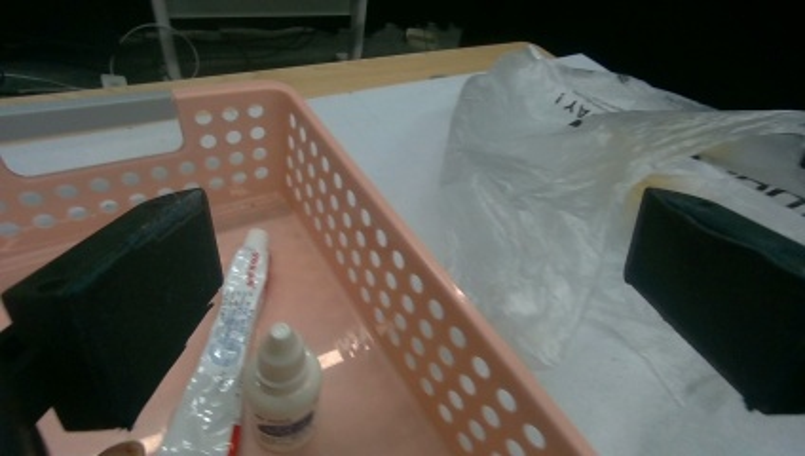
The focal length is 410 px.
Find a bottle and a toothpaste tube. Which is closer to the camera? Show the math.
Bottle: pixel (283, 371), depth: about 14.3 cm
Toothpaste tube: pixel (205, 424), depth: about 17.9 cm
Comparison: 14.3 < 17.9
Answer: bottle
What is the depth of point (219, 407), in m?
0.184
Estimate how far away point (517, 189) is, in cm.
34.3
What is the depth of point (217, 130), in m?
0.246
